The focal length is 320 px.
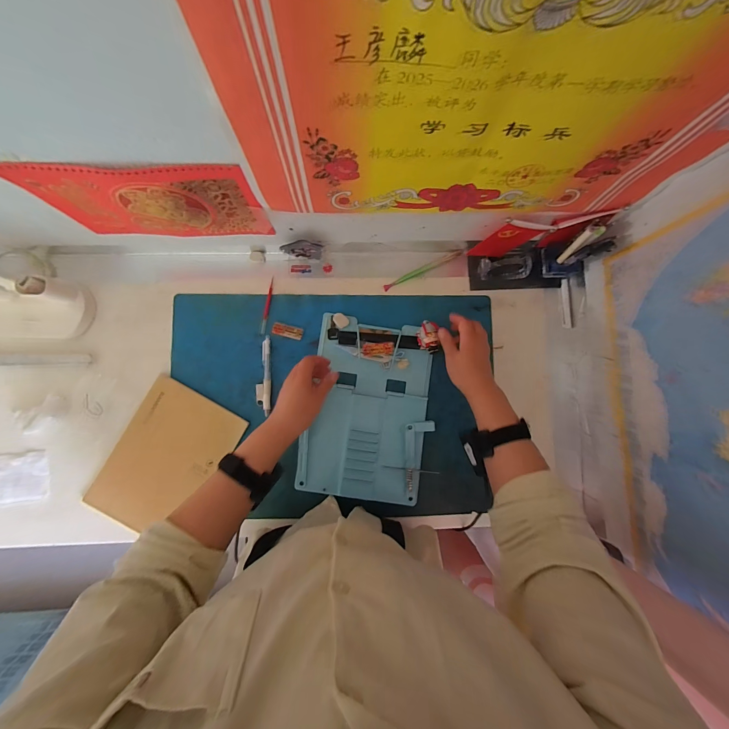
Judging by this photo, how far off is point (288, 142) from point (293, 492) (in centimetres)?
50.4

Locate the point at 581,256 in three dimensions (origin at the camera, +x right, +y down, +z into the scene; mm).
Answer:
(330, -164, 486)

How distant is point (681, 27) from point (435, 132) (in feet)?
0.584

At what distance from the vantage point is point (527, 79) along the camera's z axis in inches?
10.45

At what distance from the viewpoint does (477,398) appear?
1.469 ft

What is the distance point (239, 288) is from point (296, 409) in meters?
0.271

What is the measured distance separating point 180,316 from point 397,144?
0.449 meters

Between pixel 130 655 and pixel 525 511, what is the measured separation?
0.373 meters

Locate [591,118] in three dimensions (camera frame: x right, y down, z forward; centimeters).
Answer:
(21.2, -23.0, 29.8)

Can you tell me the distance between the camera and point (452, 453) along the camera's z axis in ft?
1.889

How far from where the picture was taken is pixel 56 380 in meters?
0.541

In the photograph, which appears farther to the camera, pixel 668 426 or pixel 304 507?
pixel 304 507

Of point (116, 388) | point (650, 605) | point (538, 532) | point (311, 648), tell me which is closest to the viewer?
point (311, 648)

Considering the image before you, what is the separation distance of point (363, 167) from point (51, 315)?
0.561m

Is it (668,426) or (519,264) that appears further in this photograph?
(519,264)

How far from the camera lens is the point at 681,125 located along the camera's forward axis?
312 millimetres

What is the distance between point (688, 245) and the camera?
0.381 metres

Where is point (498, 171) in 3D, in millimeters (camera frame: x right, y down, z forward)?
(156, -224, 370)

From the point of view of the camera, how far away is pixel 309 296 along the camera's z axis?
56.7 cm

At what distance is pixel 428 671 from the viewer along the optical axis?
8.01 inches

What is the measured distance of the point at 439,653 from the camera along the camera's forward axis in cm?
21.5

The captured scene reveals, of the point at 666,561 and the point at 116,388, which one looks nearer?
the point at 666,561

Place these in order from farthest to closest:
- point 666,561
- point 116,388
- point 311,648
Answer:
point 116,388
point 666,561
point 311,648
